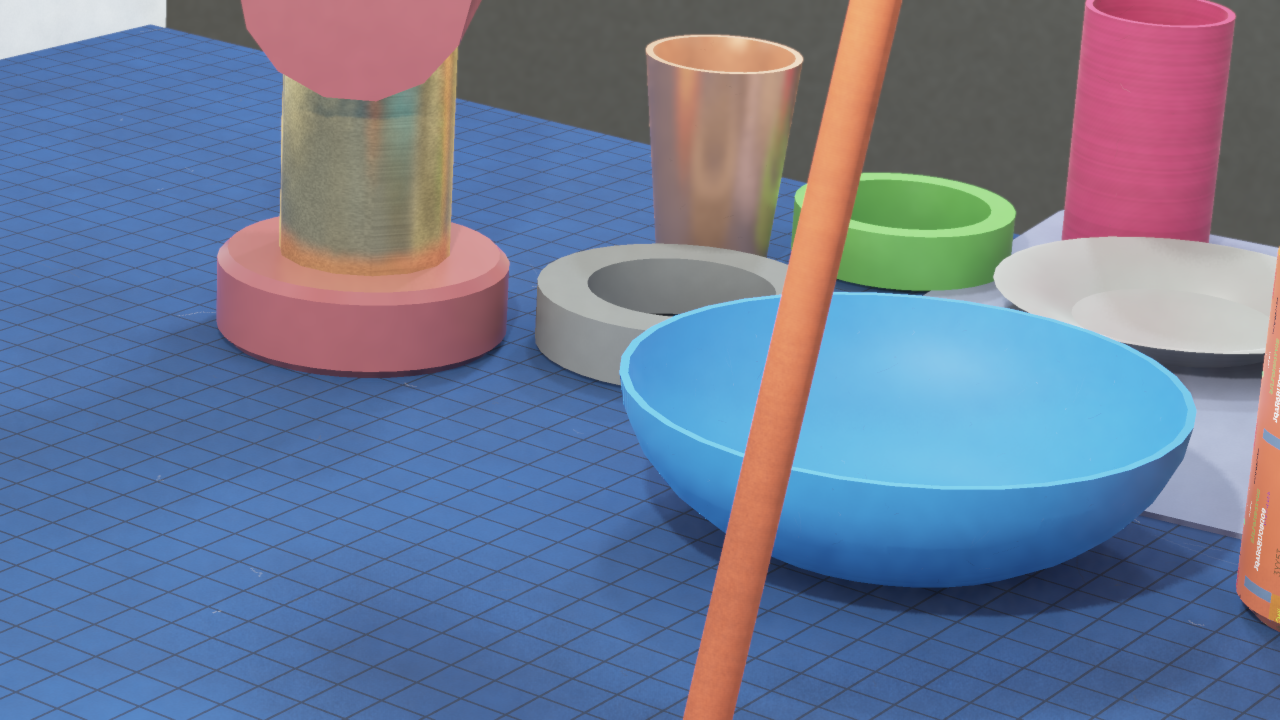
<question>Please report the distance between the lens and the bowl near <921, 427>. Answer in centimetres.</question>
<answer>about 122 centimetres</answer>
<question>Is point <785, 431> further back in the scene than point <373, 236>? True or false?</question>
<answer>false</answer>
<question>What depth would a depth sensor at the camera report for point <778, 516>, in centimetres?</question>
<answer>about 80 centimetres</answer>
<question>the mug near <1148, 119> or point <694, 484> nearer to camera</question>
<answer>point <694, 484></answer>
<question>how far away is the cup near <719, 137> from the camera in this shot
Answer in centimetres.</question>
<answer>about 138 centimetres</answer>
